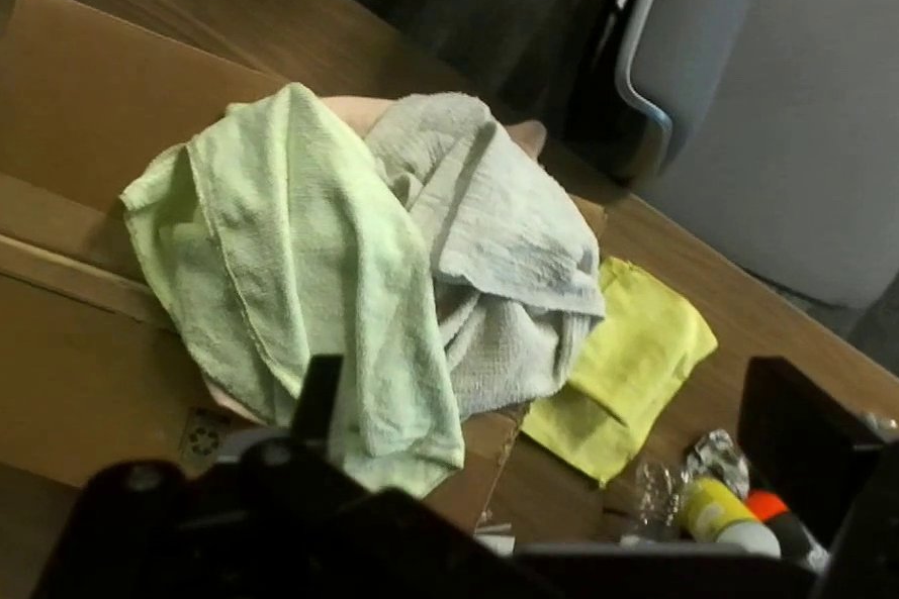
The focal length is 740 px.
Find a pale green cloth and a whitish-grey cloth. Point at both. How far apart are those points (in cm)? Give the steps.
Pale green cloth: at (323, 267), depth ~ 48.2 cm
Whitish-grey cloth: at (515, 216), depth ~ 49.0 cm
Offset across the image ~ 13.0 cm
Depth offset = 49.0 - 48.2 = 0.8 cm
Total distance = sqrt(offset across the image**2 + depth offset**2) = sqrt(13.0**2 + 0.8**2) = 13.0 cm
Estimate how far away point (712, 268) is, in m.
0.843
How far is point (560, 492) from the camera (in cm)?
88.4
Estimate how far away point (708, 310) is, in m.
0.850
